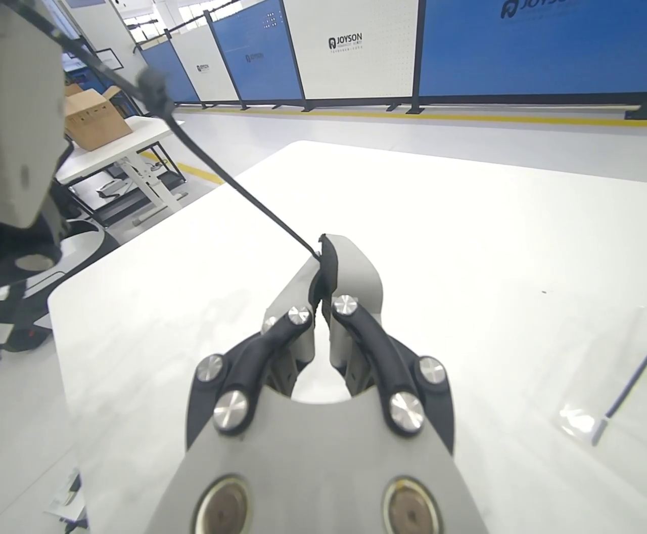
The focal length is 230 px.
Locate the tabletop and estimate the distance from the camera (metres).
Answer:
(455, 228), 0.284 metres

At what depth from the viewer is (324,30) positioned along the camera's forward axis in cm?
203.6

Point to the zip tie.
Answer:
[237,187]

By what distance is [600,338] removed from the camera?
0.182 metres

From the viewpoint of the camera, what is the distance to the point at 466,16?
1443mm

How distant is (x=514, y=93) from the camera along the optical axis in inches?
60.87

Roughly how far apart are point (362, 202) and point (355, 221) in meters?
0.042

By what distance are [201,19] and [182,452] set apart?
4.242 m

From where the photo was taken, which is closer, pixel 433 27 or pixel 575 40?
pixel 575 40

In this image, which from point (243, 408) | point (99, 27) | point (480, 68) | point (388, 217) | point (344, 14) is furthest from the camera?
point (99, 27)

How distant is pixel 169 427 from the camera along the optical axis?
0.656ft

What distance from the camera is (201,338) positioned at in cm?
25.1

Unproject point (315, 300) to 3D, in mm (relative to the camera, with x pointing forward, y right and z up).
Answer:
(105, -12, -23)

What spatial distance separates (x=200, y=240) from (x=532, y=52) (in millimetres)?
2086

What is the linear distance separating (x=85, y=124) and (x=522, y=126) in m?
2.466

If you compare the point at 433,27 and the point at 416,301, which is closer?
the point at 416,301

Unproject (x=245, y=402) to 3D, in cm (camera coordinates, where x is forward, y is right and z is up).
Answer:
(5.6, -2.4, -3.8)

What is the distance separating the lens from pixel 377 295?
93 mm

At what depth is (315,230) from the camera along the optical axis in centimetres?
32.5
